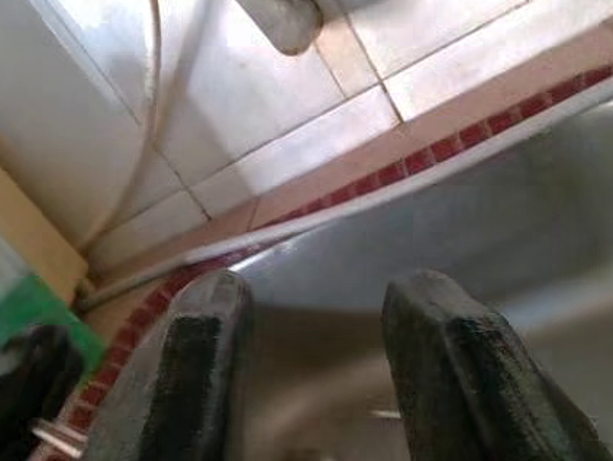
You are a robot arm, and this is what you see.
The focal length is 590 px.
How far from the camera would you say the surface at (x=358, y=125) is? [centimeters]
approx. 45.6cm

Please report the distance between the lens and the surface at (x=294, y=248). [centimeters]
approx. 41.7cm

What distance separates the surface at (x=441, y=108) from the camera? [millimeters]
approx. 435mm

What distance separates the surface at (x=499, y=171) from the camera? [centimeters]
approx. 36.4cm

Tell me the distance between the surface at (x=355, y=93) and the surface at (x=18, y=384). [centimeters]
approx. 33.9cm

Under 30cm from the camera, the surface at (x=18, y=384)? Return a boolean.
true

